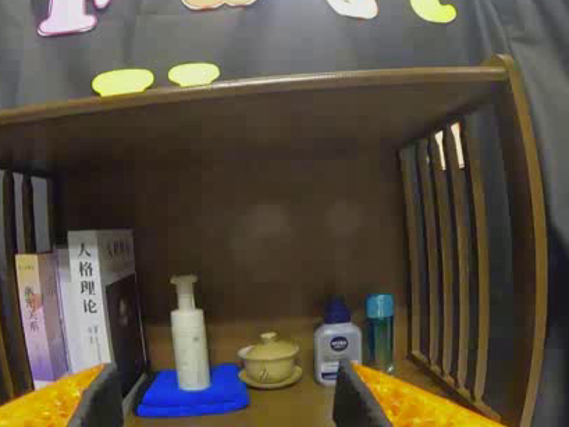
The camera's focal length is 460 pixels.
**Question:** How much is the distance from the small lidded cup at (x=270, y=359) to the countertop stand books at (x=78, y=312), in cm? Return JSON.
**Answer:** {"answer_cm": 25.0}

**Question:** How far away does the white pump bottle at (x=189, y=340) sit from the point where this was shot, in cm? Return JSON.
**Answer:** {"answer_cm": 55.3}

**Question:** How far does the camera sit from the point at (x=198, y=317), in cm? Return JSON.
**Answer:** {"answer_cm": 56.5}

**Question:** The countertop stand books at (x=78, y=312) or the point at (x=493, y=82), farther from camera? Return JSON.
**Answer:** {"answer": "countertop stand books at (x=78, y=312)"}

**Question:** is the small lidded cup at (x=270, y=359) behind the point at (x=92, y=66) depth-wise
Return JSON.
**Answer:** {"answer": false}

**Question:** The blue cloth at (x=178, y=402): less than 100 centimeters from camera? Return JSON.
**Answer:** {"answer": true}

